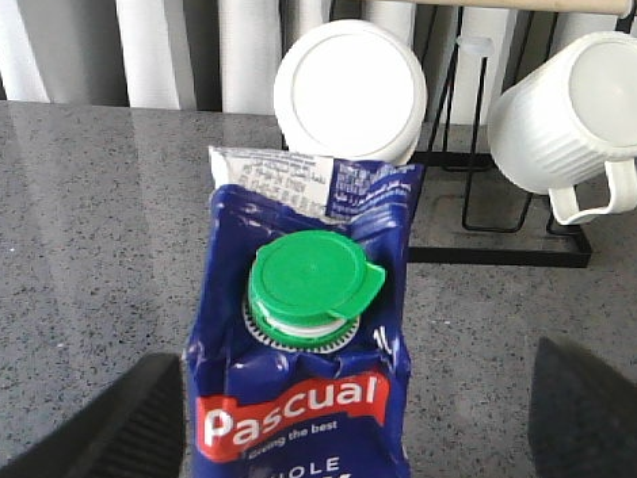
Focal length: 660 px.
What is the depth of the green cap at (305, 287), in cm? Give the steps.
Real span ≈ 3.2 cm
Edges: (267, 335), (346, 237)
Span in pixels = √((346 - 267)² + (335 - 237)²) = 126 px
Distance = focal length × real span / span in pixels = 660 × 3.2 / 126 = 16.8 cm
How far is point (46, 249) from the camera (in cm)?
44.4
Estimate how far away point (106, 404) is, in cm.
8.8
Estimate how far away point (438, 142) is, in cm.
56.8
